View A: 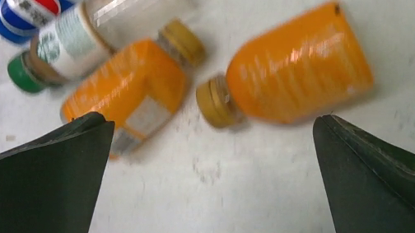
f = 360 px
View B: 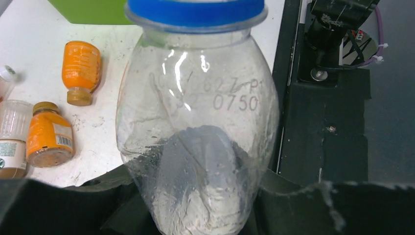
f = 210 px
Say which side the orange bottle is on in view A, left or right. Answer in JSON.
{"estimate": "right"}

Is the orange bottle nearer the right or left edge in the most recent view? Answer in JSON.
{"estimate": "left"}

